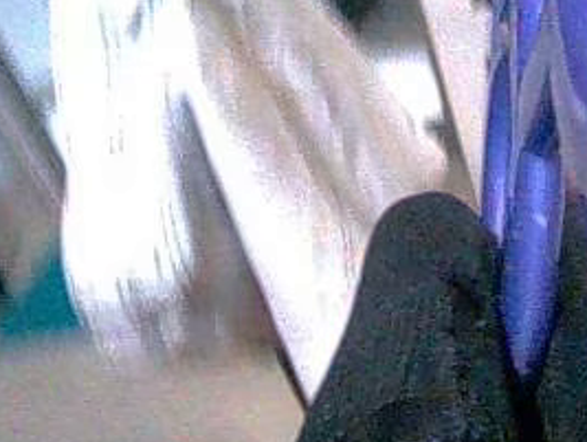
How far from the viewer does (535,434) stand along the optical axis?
0.069 meters

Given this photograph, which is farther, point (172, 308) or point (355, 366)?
point (172, 308)

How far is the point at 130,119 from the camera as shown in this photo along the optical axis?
47.5 cm

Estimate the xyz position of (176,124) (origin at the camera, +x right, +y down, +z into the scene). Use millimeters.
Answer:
(-58, -50, 468)

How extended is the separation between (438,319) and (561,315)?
0.035 ft

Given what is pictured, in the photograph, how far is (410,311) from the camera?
0.232ft

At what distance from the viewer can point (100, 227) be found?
505mm

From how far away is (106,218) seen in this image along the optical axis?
0.502 metres

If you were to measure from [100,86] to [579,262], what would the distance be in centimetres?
42.6

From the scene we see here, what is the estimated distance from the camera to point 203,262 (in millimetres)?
513

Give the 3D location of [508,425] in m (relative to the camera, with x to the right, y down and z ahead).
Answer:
(0.016, 0.016, 0.067)

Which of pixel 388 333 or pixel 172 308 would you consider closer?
pixel 388 333

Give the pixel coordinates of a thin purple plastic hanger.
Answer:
(519, 60)

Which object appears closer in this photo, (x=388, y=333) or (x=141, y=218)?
(x=388, y=333)

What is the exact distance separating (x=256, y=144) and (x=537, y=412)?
1.308ft

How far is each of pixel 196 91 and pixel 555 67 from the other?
1.309ft

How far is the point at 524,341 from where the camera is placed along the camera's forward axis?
2.83 inches

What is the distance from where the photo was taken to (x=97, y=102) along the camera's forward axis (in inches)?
18.83
